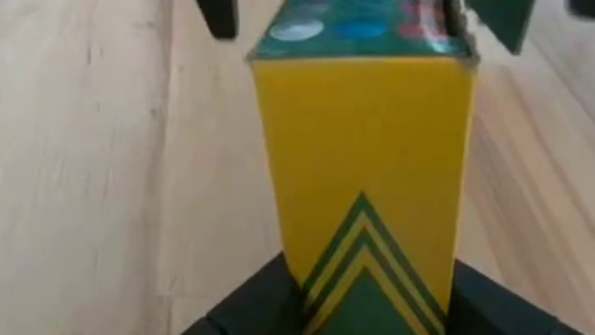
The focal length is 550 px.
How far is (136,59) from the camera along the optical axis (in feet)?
0.742

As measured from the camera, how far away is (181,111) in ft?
0.684

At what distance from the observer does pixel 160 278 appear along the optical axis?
15.4cm

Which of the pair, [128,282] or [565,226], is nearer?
[128,282]

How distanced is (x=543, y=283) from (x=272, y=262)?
125 millimetres

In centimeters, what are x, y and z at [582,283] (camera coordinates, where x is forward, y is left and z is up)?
(18.5, -10.0, -4.1)

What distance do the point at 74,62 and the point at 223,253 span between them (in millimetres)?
107

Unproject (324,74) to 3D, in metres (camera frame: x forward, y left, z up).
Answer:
(0.066, -0.003, 0.011)

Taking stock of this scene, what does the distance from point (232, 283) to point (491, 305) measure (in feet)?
0.308

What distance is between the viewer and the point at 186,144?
19.6cm

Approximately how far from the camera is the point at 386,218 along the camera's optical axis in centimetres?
7.6

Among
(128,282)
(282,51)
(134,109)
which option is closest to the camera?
(282,51)

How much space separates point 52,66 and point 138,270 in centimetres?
10.1

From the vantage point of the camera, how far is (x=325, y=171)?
7.3 centimetres

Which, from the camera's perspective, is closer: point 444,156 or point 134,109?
point 444,156

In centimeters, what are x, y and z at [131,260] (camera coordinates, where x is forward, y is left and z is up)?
(15.7, 4.7, -2.7)

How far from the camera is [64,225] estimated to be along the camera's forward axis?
6.35 inches

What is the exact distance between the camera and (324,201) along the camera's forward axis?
7.6cm

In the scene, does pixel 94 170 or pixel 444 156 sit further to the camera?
pixel 94 170

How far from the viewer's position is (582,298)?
18.0cm

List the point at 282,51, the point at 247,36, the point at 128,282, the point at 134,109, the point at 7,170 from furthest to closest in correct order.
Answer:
the point at 247,36 → the point at 134,109 → the point at 7,170 → the point at 128,282 → the point at 282,51

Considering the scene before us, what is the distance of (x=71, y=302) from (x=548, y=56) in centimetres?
28.2
